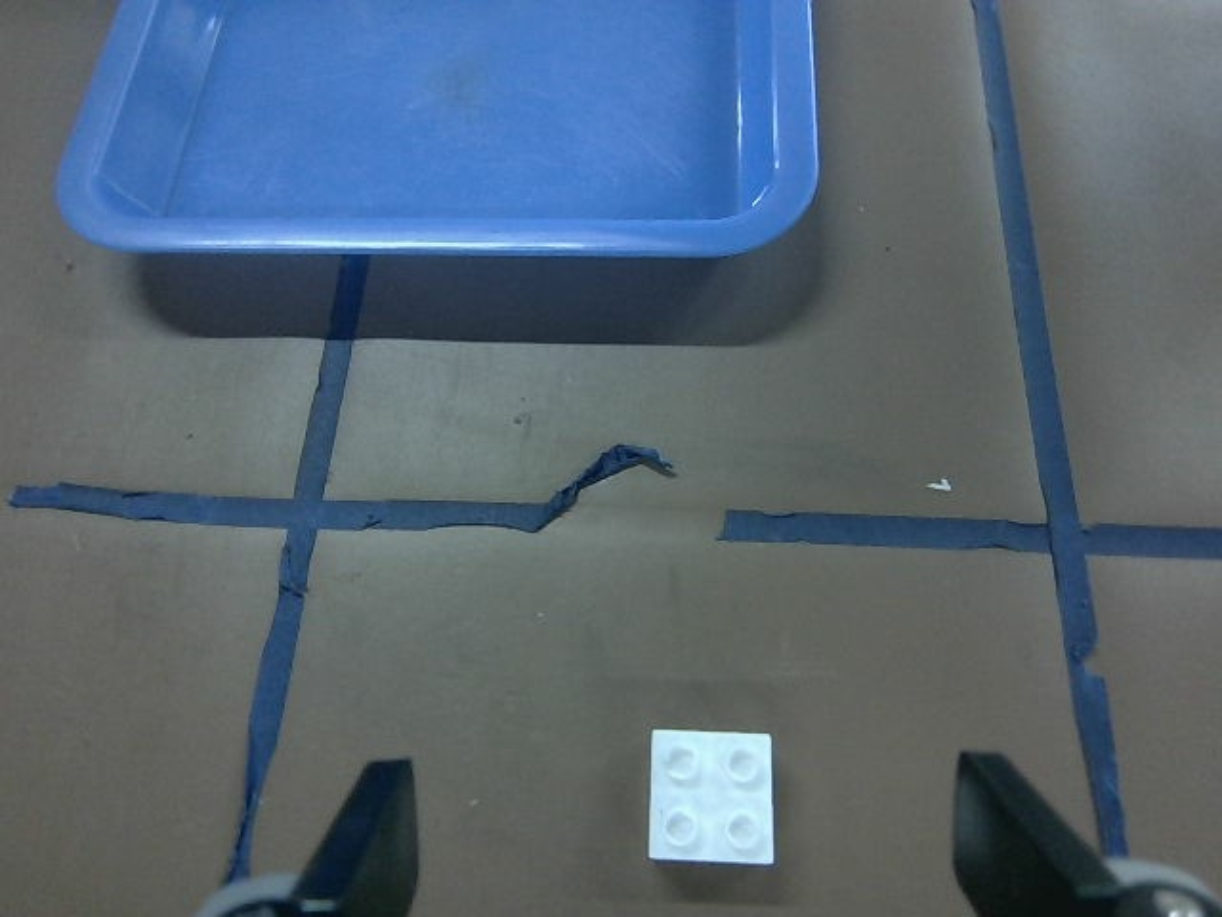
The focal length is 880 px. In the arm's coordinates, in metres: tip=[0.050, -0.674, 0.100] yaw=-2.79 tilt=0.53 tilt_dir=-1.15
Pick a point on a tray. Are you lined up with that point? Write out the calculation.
Tray: at (249, 125)
Where the gripper would land: (676, 810)
Gap right in the picture ≈ -0.160 m
Gap up in the picture ≈ 0.258 m
Picture right, in the arm's axes = (cos(yaw), sin(yaw)) = (cos(-2.79), sin(-2.79)) = (-0.939, -0.344)
Picture up, in the arm's axes = (-sin(yaw), cos(yaw)) = (0.344, -0.939)
Move = gap right × picture right + gap up × picture up = -0.160 × (-0.939, -0.344) + 0.258 × (0.344, -0.939) = (0.239, -0.187) m
Target = tip + move = (0.050, -0.674) + (0.239, -0.187) = (0.289, -0.861) m
Distance to move = √(0.239² + (-0.187)²) = 0.303 m
Lined up (within 0.02 m)? 0.303 ≥ 0.02, so no
